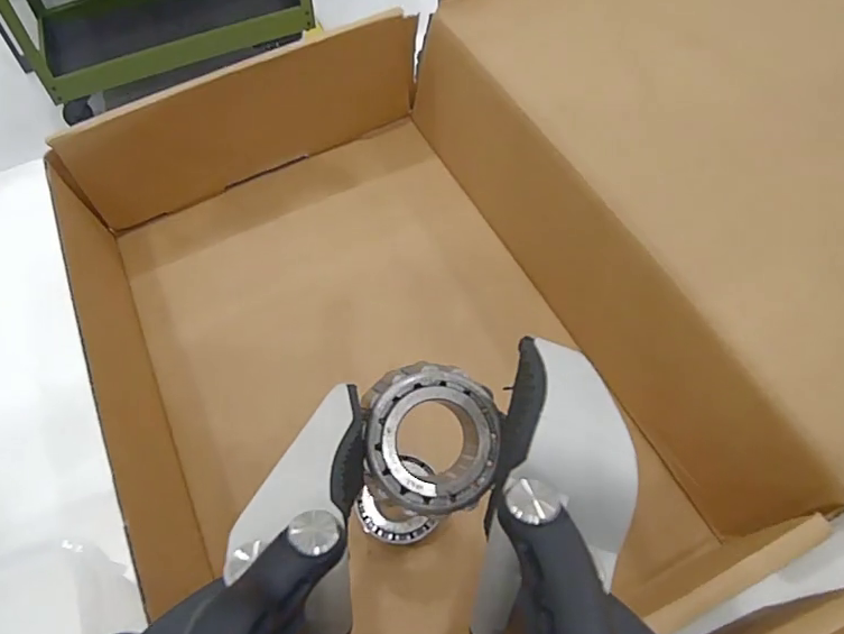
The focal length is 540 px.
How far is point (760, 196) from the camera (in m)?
0.198
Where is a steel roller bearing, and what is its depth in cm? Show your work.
Location: (455, 488)
Edges: (431, 363), (434, 516)
Apparent size = √((434 - 431)² + (516 - 363)²) = 153 px
Physical size ≈ 3.4 cm
Distance = focal length · physical size / apparent size = 540 · 3.4 / 153 = 12.0 cm
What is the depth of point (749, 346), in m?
0.182
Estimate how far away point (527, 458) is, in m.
0.090
